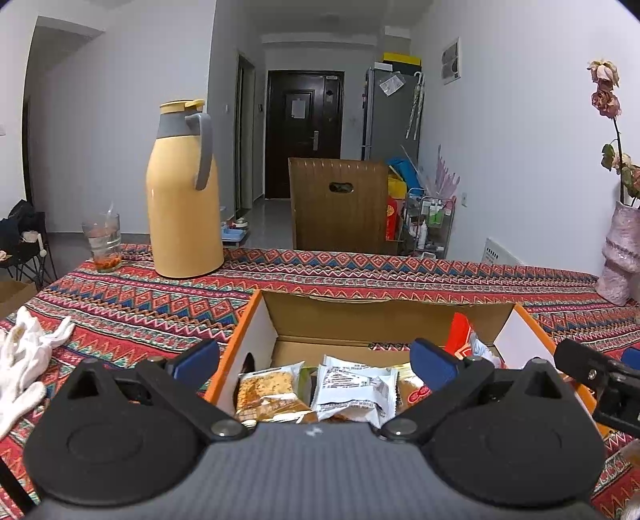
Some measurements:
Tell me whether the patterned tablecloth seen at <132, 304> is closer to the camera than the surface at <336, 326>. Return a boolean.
False

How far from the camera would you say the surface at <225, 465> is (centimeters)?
5 centimeters.

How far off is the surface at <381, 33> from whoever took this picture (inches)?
116 inches.

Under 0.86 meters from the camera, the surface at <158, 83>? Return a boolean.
False

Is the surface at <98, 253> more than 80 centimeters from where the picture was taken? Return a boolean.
False

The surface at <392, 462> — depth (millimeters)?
48 millimeters.

